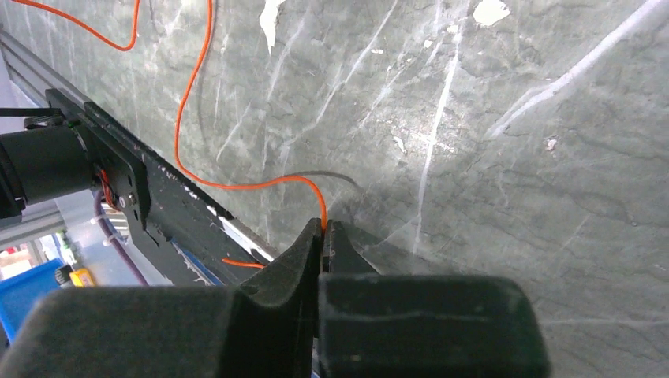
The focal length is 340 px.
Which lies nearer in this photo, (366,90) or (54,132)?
(366,90)

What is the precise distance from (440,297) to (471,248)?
8.9cm

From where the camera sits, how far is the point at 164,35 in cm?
19.4

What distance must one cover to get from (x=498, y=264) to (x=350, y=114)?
7.3cm

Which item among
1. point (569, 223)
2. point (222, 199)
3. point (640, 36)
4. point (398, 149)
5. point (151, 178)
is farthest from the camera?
point (151, 178)

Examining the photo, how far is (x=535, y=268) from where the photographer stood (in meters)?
0.103

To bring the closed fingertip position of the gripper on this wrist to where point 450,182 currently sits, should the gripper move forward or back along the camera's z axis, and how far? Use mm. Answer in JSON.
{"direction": "back", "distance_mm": 38}

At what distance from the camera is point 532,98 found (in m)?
0.089

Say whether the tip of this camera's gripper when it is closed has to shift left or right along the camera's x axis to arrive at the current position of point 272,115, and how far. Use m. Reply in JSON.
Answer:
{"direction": "left", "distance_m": 0.025}

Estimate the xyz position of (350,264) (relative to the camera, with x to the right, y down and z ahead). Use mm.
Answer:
(3, 21, 92)

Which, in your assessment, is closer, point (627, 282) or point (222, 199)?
point (627, 282)

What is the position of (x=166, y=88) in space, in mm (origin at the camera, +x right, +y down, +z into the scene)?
(-108, -62, 212)

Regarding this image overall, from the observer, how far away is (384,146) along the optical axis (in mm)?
124

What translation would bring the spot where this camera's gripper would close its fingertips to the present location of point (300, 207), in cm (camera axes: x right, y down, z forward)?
(-1.3, -0.9, 1.6)

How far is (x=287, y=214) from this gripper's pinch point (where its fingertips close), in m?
0.033

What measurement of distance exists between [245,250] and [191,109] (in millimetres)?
91

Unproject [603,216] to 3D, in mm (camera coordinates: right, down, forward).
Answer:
(68, 8, 88)

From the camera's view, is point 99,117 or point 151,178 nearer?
point 151,178

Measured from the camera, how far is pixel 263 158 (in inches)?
6.77

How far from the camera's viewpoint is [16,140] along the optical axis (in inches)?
10.85

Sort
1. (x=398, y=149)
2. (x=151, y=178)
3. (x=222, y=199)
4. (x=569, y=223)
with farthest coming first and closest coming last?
(x=151, y=178) > (x=222, y=199) > (x=398, y=149) > (x=569, y=223)

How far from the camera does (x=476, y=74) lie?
96 mm

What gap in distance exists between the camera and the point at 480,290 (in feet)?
0.108

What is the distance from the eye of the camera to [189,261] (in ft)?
0.865

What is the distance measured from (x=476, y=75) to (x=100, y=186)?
0.355 metres

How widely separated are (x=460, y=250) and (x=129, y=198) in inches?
11.03
